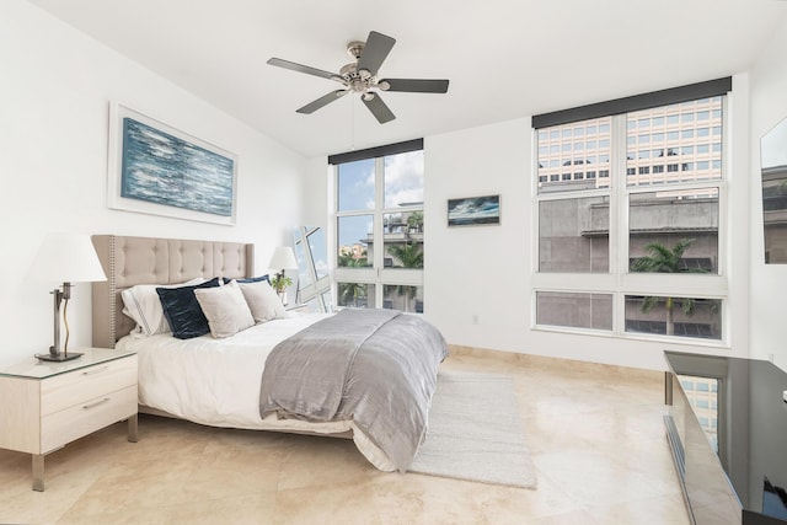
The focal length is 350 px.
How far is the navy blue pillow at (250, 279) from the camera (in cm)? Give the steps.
Endpoints: (236, 280), (269, 277)
Actual size ≈ 35.5 cm
Size in pixels = √((269 - 236)² + (280 - 277)²) = 33 px
Distance from the camera = focal length · actual size / size in pixels = 350 · 35.5 / 33 = 376.5 cm
